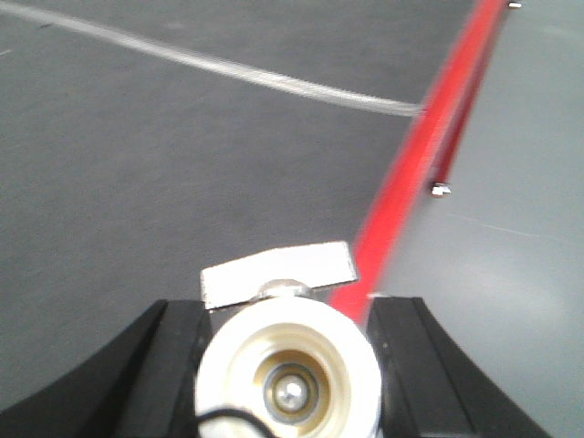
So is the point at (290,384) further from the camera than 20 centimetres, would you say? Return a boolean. False
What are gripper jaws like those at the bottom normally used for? Grasping and holding objects
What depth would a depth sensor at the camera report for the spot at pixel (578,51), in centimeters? About 190.4 centimetres.
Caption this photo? A round white object with a metal center sits between black gripper jaws, with a red bar behind it.
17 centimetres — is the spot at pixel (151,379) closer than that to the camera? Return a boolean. True
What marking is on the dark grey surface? A pale line
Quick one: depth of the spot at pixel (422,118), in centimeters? About 64.7 centimetres.
